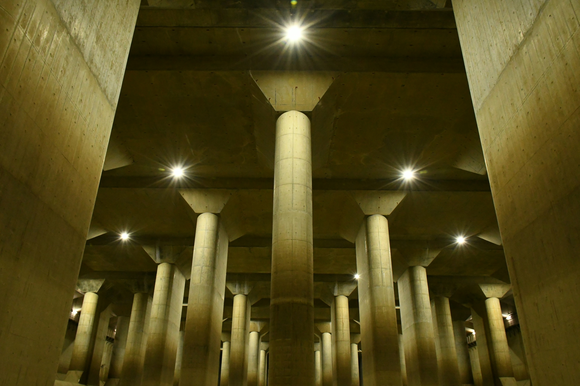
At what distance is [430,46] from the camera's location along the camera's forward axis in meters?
12.8

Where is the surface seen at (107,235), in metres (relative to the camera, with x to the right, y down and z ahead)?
(-10.65, 2.49, 24.44)

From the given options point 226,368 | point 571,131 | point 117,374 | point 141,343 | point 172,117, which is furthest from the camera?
point 226,368

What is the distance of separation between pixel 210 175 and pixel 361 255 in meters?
8.06

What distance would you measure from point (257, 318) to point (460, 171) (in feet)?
95.5

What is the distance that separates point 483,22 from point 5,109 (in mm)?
8177

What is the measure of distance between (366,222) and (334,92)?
762 cm

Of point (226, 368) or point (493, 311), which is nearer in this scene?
point (493, 311)

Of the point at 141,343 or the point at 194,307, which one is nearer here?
the point at 194,307

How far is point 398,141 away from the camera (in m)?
16.5

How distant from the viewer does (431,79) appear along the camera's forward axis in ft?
44.2

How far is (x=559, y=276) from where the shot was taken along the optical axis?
18.4 feet

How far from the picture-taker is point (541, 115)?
613 cm

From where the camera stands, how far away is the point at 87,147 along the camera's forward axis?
7.18 meters

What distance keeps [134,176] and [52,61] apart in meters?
13.9

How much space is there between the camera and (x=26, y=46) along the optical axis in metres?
5.43

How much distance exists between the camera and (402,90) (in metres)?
14.0

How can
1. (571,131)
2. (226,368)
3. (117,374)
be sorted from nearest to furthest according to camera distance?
(571,131) < (117,374) < (226,368)

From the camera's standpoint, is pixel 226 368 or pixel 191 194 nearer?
pixel 191 194

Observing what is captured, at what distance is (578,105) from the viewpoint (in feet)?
17.4

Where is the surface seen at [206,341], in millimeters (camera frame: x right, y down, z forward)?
(-3402, 6102, 17125)

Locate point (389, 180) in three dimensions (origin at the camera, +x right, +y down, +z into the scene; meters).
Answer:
(4.57, -0.58, 19.12)

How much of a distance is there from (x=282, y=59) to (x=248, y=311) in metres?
23.8
